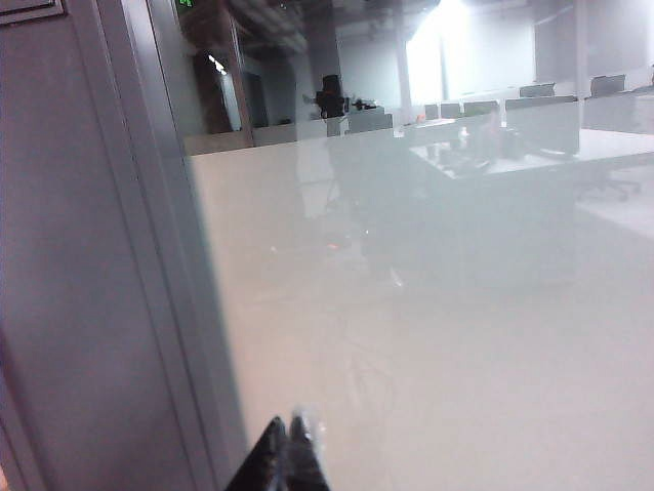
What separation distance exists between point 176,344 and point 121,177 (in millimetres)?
206

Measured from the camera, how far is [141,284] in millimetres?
550

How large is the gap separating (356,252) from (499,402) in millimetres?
255

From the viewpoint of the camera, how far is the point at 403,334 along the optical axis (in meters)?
0.560

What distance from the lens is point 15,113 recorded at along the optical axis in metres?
0.502

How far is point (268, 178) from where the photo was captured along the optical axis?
1.755 feet

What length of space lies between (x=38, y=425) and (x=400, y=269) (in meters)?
0.510

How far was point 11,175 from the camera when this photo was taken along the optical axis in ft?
1.714

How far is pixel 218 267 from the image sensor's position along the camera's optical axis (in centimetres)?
56.4

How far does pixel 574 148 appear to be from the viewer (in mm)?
490

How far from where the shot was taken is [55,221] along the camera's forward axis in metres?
0.535

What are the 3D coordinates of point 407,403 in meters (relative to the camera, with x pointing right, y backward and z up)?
(0.100, -0.582, -0.197)

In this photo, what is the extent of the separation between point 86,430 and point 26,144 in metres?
0.364

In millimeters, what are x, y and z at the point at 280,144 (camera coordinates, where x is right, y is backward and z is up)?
(-53, -525, 114)

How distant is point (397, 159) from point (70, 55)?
35.5 centimetres

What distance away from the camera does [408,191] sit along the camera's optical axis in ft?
1.705

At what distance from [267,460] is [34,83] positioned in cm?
54.4

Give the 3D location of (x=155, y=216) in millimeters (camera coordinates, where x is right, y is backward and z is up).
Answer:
(-192, -524, 32)
